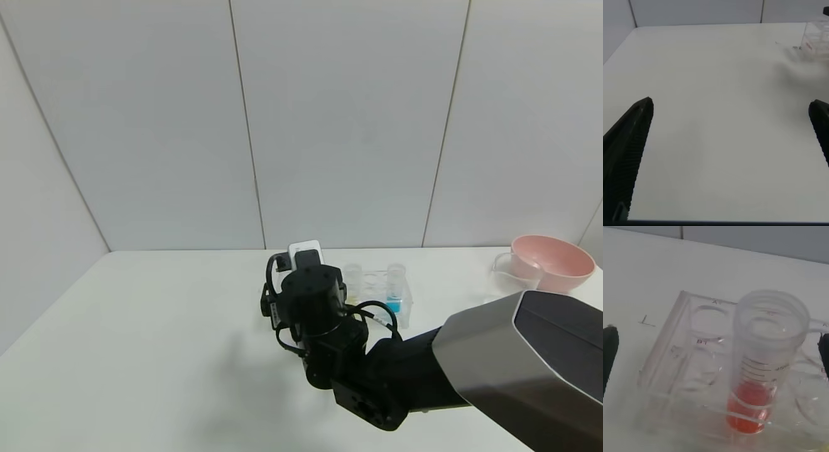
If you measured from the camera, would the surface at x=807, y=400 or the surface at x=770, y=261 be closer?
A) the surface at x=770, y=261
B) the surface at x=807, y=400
B)

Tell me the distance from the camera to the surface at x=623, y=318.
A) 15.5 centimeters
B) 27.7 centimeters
B)

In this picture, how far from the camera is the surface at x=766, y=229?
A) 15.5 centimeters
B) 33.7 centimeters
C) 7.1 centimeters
B)

